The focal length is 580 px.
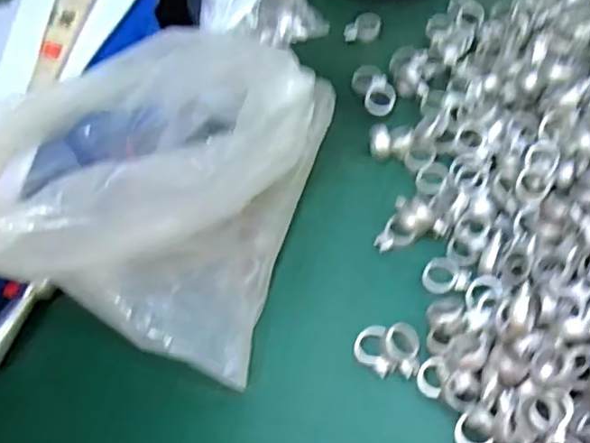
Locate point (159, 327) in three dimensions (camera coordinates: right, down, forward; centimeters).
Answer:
(-8.1, 6.9, 39.0)

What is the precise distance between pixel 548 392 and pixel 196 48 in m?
0.321

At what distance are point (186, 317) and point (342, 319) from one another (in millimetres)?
104

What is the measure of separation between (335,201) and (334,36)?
21.2cm

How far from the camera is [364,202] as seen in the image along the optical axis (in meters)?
0.468

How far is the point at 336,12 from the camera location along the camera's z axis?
0.616 meters

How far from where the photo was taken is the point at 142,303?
39.1cm

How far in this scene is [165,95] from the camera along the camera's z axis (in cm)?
44.0

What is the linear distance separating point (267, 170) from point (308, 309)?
4.06 inches

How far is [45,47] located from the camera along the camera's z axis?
469 millimetres

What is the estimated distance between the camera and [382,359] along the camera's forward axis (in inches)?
15.07

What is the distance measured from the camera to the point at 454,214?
42.4 centimetres

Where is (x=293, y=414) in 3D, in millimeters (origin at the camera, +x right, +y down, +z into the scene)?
(1, 129, 386)

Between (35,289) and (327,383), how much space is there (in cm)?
22.5

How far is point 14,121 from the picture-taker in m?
0.426

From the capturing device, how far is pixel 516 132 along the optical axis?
0.448m

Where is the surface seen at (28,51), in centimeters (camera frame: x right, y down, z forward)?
(-17.9, -11.6, 47.9)

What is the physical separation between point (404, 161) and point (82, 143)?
23.4 cm
